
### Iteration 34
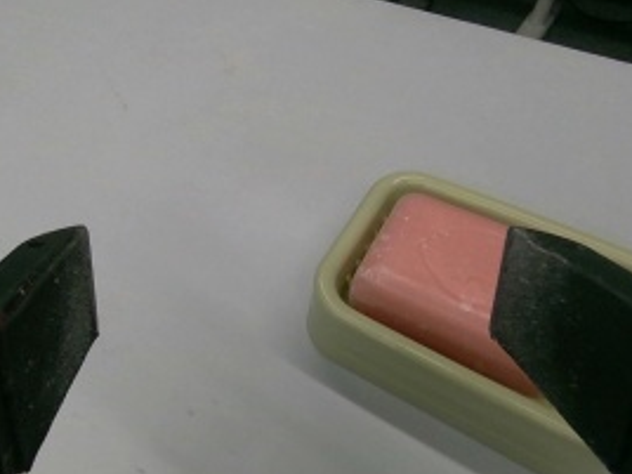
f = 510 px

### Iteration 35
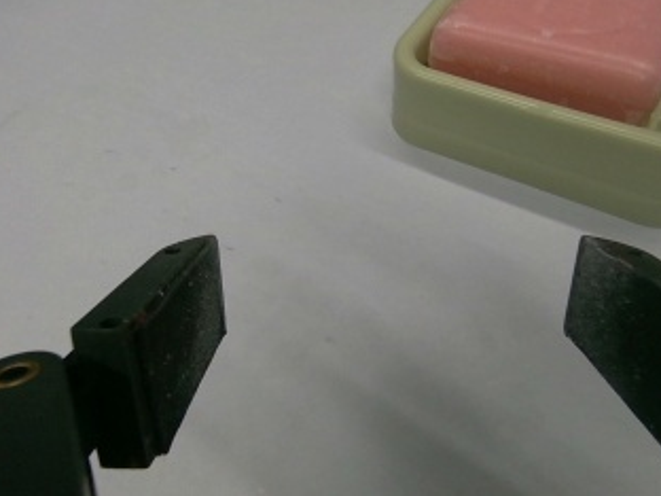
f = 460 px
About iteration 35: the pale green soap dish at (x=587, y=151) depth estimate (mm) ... 144
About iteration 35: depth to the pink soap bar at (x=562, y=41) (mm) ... 143
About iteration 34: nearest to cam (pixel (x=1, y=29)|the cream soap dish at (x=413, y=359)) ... cream soap dish at (x=413, y=359)
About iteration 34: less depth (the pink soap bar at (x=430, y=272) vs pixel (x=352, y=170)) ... pink soap bar at (x=430, y=272)
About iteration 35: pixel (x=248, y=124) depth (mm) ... 212
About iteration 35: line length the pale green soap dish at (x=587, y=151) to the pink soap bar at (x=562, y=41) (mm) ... 36
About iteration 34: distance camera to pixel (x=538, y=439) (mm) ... 177
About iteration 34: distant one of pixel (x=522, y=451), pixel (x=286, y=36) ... pixel (x=286, y=36)
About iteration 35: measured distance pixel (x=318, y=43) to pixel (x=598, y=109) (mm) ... 145
